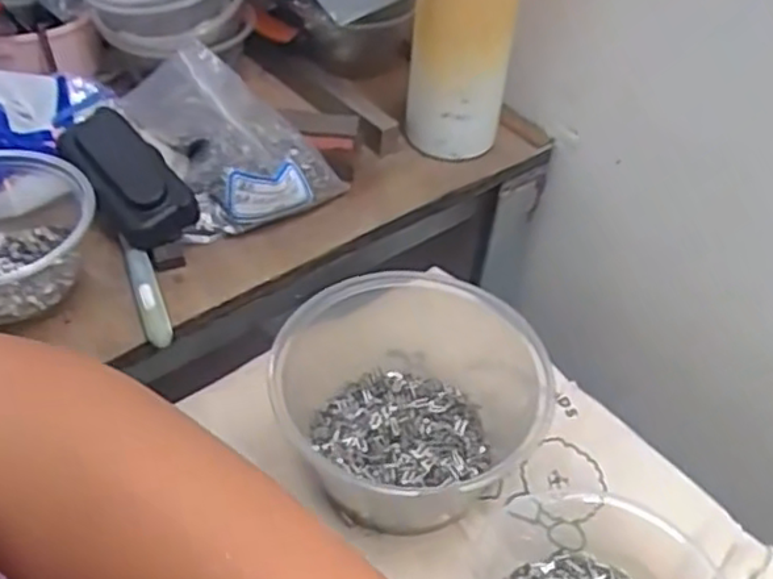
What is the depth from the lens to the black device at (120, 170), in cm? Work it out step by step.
Edges: (80, 122), (179, 238)
True size across the view ≈ 9.8 cm
Apparent size = √((179 - 80)² + (238 - 122)²) = 153 px
Focal length ≈ 790 px
Depth = focal length × true size / apparent size = 790 × 9.8 / 153 = 50.6 cm
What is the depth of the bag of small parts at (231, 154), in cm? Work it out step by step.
Edges: (178, 49), (308, 210)
True size across the view ≈ 13.7 cm
Apparent size = √((308 - 178)² + (210 - 49)²) = 207 px
Depth = focal length × true size / apparent size = 790 × 13.7 / 207 = 52.3 cm
